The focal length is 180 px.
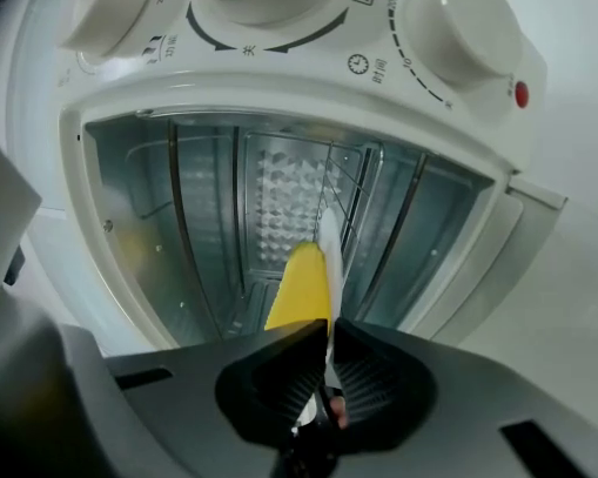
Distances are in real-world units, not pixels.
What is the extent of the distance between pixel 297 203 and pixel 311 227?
0.056 m

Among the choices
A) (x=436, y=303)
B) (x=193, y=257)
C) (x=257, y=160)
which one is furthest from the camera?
(x=257, y=160)

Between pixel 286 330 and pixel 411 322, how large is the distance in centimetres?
10.6

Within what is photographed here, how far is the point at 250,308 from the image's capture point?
1.088ft

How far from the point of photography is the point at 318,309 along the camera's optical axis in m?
0.115

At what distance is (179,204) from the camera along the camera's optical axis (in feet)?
0.428

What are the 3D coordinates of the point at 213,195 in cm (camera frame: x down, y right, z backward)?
(-5.8, -11.8, -23.2)

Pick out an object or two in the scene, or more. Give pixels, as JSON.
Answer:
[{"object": "plate", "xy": [330, 241]}, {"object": "food", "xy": [300, 283]}]

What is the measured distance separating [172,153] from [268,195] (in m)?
0.209

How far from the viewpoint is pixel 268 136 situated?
0.853ft

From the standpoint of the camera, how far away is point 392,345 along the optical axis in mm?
62

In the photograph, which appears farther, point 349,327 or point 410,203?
point 410,203

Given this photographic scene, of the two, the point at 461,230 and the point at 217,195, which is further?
the point at 217,195

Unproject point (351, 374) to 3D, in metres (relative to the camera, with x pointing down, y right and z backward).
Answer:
(0.076, 0.027, -0.083)

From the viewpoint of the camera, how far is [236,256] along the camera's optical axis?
0.322m

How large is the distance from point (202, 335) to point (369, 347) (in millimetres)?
211

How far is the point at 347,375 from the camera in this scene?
88 mm

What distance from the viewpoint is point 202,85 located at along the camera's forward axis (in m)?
0.041
